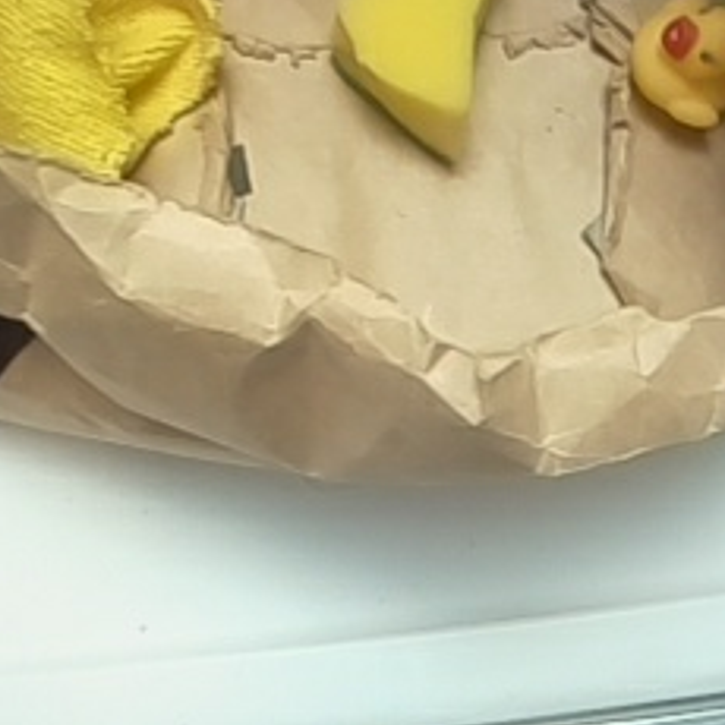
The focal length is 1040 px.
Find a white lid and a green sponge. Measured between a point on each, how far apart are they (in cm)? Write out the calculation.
White lid: pixel (316, 613), depth: about 27.5 cm
Green sponge: pixel (430, 17), depth: about 26.4 cm
Difference in the image plane: about 15.7 cm
Depth difference = 27.5 - 26.4 = 1.1 cm
Distance = sqrt(difference in the image plane^2 + depth difference^2) = sqrt(15.7^2 + 1.1^2) = 15.7 cm
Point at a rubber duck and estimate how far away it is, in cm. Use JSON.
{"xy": [691, 58], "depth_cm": 25.9}
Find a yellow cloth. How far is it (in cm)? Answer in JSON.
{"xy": [45, 11], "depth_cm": 24.5}
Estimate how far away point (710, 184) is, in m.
0.28
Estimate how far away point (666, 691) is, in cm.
27.5
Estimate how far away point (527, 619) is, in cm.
27.5
